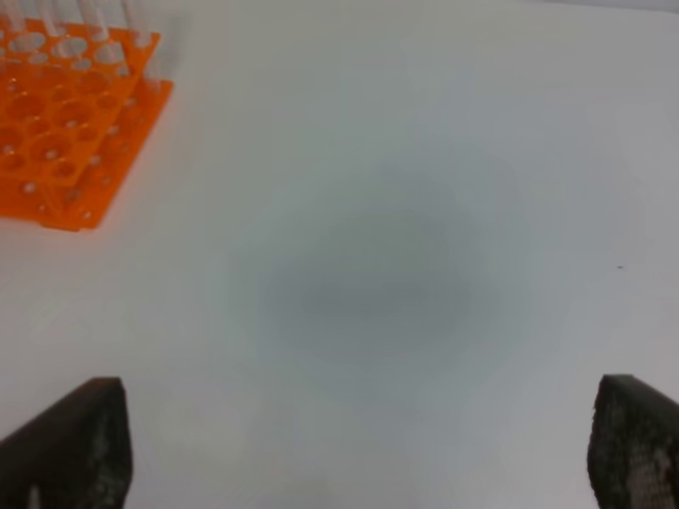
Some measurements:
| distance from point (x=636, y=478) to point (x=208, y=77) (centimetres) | 53 |
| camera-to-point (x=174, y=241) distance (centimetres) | 46 |
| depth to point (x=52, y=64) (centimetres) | 51 |
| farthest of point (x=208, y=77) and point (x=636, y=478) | point (x=208, y=77) |
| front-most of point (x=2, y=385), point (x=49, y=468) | point (x=49, y=468) |
